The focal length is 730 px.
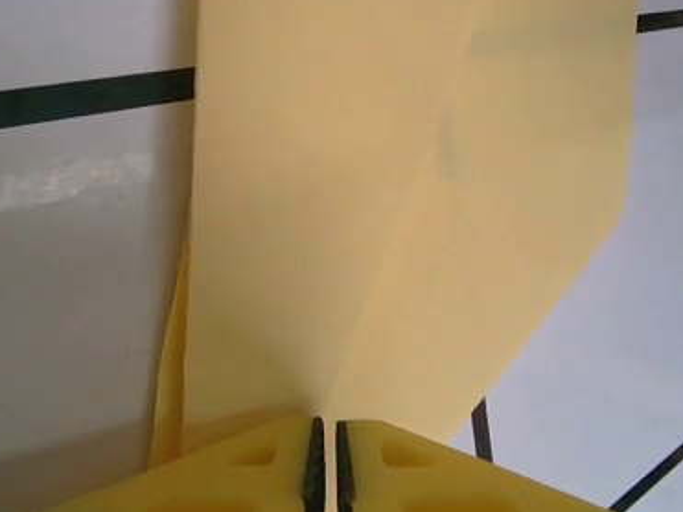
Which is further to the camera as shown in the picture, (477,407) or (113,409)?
(477,407)

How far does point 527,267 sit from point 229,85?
2.73 inches

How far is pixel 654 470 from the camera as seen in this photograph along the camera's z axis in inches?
6.72

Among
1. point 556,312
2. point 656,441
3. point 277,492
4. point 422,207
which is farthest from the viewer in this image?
point 656,441

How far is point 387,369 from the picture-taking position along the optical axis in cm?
11.5

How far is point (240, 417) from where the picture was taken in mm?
98

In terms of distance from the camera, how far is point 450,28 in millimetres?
118

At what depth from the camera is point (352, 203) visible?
0.108 meters

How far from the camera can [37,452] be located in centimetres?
8.2

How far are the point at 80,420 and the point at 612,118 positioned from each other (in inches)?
4.66

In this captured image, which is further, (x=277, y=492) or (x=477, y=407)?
(x=477, y=407)

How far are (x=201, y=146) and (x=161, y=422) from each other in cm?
3.5

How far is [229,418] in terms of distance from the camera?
9.7cm

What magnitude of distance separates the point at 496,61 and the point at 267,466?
0.081 meters

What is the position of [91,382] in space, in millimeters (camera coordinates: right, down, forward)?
(-29, 15, 85)

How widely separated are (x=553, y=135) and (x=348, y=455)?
8.1 centimetres

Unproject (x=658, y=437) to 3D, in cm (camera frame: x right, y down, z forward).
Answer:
(7.2, 4.1, 17.1)

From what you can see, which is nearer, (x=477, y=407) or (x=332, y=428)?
(x=332, y=428)

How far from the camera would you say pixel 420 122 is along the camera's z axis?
115mm

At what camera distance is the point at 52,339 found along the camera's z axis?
0.082 metres

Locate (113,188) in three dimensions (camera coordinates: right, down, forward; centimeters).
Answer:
(-2.7, -0.8, 8.5)

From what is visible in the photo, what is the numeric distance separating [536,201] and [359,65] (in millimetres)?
49

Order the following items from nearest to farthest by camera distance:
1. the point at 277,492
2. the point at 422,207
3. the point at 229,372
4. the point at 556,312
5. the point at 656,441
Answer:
the point at 277,492
the point at 229,372
the point at 422,207
the point at 556,312
the point at 656,441
